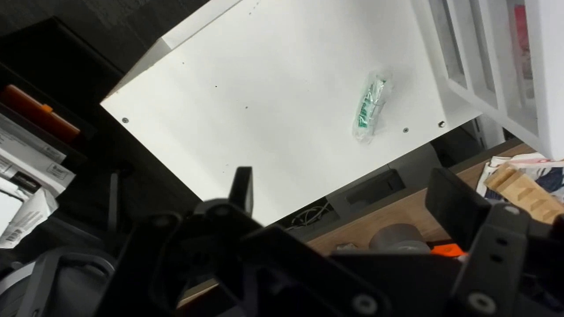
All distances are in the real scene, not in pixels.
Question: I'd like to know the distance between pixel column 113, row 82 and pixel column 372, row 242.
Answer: 41.9 inches

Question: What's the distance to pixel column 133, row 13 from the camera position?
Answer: 41.2 inches

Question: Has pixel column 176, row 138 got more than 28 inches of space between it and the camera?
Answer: no

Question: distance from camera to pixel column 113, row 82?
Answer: 45.9 inches

